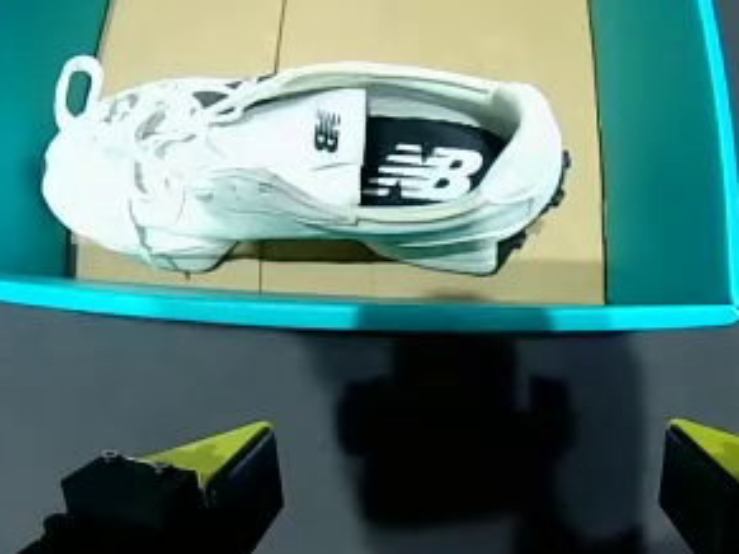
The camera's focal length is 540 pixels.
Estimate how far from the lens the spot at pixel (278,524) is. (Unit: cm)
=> 31.7
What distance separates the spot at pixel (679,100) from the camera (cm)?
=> 20.6
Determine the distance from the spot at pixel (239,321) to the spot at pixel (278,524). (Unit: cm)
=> 19.6
